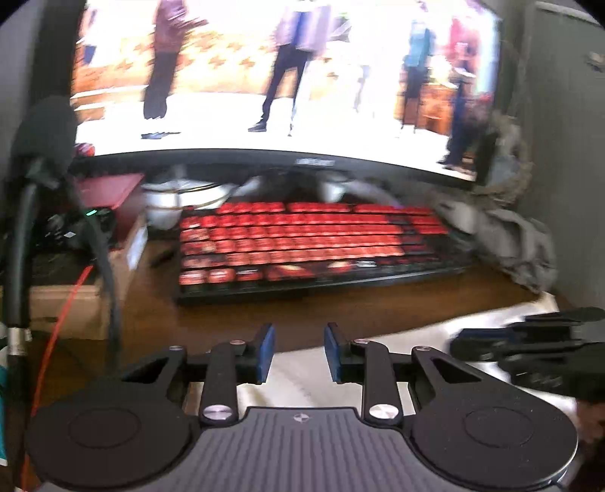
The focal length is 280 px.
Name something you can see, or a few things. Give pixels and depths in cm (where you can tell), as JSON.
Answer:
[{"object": "cardboard box", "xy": [86, 313], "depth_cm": 16.0}, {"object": "microphone", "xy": [41, 132]}]

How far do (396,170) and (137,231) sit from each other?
0.340m

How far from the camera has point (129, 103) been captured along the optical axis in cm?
22.5

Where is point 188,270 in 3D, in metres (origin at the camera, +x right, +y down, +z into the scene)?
(-0.096, 0.006, 0.227)

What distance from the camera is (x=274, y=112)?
0.931 ft

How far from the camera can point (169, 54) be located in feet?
0.697

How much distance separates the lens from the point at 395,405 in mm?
62

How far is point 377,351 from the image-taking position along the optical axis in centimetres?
9.2

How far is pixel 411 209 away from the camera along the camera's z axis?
1.277ft

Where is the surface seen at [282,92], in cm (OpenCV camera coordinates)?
(-2.1, -19.1, 27.3)

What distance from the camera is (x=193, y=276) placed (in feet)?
0.737

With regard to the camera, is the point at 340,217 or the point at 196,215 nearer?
the point at 196,215

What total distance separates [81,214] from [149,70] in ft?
0.582

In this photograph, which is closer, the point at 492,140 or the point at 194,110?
the point at 194,110

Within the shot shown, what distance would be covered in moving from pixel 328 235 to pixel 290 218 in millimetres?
45

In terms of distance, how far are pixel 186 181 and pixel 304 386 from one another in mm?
285

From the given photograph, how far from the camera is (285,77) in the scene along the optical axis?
0.264m

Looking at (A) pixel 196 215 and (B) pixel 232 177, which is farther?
(B) pixel 232 177
